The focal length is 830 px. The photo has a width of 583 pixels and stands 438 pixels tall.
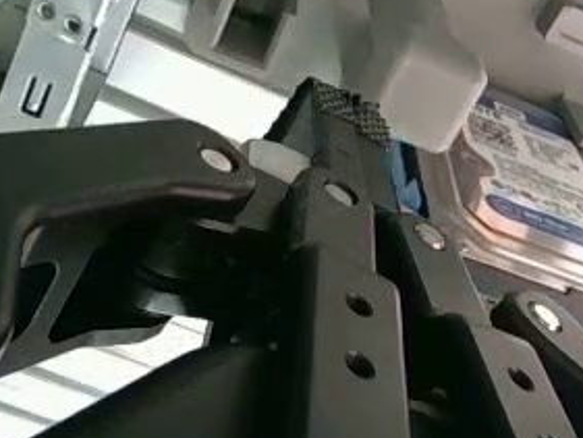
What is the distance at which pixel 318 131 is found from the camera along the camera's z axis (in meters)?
0.145

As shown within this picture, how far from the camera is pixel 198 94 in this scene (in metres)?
0.392

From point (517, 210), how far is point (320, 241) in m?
0.191

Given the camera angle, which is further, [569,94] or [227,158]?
[569,94]

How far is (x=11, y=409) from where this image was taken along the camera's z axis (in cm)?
52.0

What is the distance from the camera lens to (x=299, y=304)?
0.091 meters

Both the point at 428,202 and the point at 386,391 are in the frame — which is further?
the point at 428,202

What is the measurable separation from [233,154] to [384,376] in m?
0.045

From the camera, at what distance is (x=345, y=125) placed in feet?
0.485

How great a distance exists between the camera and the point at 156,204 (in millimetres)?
101

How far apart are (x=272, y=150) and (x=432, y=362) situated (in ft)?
0.156

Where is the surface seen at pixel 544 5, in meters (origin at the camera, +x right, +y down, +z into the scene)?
(0.109, -0.092, 0.353)

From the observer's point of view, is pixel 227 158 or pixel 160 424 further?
pixel 227 158

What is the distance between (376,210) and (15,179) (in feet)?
0.184

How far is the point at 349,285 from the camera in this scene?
9.6 cm

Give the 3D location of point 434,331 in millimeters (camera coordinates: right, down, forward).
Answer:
(18, 14, 105)

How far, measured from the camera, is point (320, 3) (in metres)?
0.357

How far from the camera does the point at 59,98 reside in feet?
0.664

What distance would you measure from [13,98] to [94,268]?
0.115 m

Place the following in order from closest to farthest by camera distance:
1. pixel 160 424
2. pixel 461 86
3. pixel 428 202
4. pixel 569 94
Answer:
pixel 160 424 → pixel 461 86 → pixel 428 202 → pixel 569 94

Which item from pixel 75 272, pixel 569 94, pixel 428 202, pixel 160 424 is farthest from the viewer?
pixel 569 94

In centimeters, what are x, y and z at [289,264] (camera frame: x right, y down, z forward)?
(0.0, 0.6, 10.1)

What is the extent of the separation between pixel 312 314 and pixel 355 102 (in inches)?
3.20
